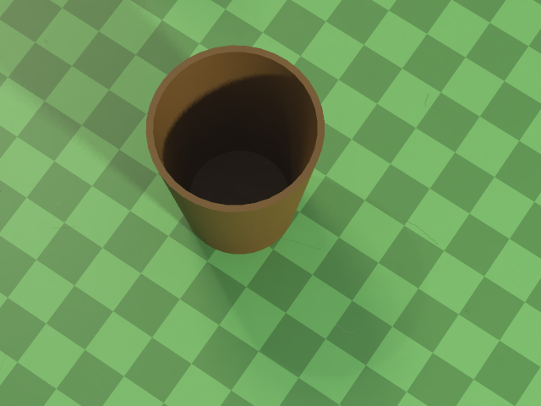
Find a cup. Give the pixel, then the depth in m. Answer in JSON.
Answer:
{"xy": [236, 144], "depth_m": 0.870}

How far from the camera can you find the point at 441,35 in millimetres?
899

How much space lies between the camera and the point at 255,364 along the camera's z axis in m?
0.85

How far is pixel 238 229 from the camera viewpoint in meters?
0.81

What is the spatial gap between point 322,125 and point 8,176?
0.17 meters

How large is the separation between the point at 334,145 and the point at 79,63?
12.7cm

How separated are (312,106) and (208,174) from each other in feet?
0.32

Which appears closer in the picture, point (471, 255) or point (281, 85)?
point (281, 85)

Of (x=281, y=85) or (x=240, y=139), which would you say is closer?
(x=281, y=85)

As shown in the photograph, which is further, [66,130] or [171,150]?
[66,130]

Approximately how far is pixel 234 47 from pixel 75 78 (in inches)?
4.86

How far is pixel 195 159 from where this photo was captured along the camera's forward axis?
86.2 cm

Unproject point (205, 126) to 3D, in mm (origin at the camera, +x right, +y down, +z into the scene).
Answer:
(-29, -34, 846)

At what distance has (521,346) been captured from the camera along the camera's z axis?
0.85 meters

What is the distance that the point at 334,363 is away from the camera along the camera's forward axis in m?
0.85

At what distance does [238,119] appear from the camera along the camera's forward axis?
0.85m

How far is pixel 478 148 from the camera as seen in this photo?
0.88 metres

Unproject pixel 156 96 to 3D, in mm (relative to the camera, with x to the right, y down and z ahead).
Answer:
(-48, -44, 789)
